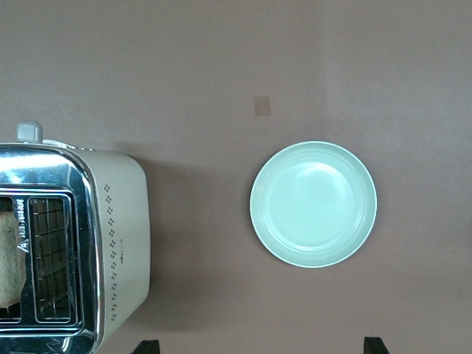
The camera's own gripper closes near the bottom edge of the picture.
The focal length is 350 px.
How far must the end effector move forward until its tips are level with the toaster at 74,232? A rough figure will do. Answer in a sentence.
The approach-axis offset between the TCP and the toaster at 74,232 is 8 in.
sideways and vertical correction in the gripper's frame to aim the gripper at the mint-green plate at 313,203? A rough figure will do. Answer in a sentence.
It's 2 in right and 2 in up in the gripper's frame.
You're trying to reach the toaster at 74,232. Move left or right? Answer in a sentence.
From the hand's current position, the toaster at 74,232 is to the left.
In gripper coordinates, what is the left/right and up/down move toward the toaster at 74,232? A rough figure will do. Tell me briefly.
You'd move 9 in left and 1 in up.
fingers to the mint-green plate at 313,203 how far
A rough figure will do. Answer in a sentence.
Measured at the fingertips, my distance to the mint-green plate at 313,203 is 16 in.
